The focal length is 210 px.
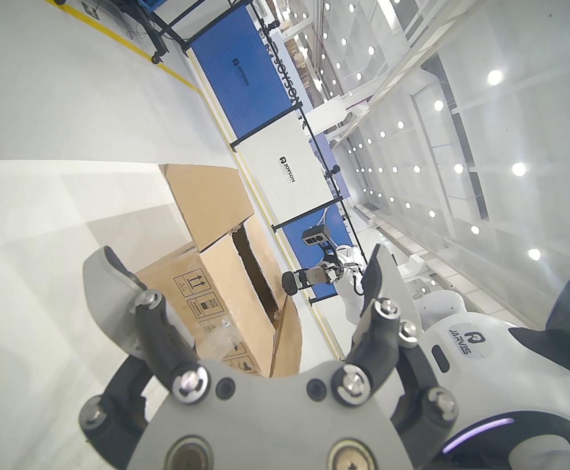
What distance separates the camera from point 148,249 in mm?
405

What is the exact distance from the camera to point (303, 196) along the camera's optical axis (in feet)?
10.552

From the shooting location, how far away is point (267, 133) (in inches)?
119.59

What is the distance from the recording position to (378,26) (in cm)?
429.9

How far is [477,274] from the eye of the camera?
194.84 inches

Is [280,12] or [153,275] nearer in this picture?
[153,275]

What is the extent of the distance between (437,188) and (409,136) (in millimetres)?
1547

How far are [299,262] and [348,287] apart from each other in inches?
117.38

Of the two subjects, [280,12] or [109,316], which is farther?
[280,12]

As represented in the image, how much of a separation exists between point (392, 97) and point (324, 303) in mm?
5638

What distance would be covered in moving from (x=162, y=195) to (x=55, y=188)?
0.726 ft

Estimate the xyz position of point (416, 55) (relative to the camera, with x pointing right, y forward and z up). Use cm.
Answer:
(273.8, 375.7, 349.4)

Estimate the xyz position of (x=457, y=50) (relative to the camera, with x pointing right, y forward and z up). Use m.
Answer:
(3.345, 3.441, 3.412)

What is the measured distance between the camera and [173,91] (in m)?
2.121

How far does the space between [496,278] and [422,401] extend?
6672mm

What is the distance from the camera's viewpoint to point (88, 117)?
3.556 ft

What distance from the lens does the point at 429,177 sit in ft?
17.730

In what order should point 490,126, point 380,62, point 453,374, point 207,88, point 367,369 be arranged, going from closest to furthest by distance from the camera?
point 367,369
point 453,374
point 207,88
point 490,126
point 380,62

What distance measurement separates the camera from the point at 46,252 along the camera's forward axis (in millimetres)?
247

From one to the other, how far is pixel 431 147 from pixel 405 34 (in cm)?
249.4

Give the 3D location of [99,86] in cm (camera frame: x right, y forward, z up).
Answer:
(-106.8, 122.1, 94.2)

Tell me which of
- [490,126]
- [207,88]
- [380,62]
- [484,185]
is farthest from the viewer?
[380,62]

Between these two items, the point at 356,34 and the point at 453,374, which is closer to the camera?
the point at 453,374
